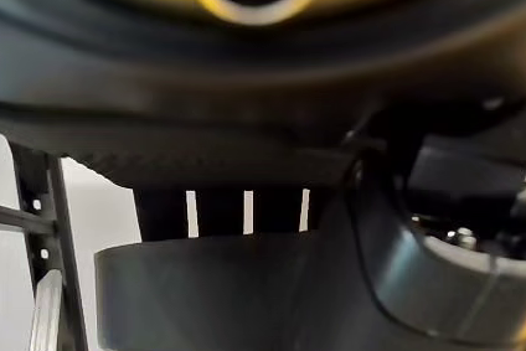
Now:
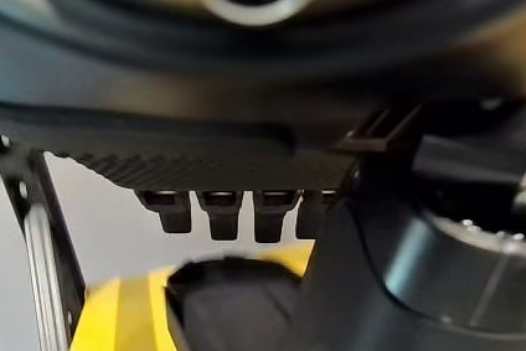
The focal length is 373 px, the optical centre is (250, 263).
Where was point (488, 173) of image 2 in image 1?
on the gripper
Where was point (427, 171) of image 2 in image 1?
on the gripper
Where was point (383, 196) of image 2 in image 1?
on the gripper
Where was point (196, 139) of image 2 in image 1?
on the gripper
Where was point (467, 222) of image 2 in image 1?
on the gripper
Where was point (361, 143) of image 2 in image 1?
on the gripper
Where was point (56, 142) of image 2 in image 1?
on the gripper
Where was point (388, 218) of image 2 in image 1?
on the gripper
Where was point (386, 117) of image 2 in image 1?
on the gripper
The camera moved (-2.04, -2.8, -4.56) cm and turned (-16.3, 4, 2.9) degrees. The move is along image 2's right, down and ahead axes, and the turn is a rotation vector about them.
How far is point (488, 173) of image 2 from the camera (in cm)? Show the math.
Same point in image 1: it moves with the camera, so can't triangulate
Depth ≈ 6.4 cm
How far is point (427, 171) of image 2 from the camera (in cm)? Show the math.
Same point in image 1: it moves with the camera, so can't triangulate
Depth ≈ 6.6 cm
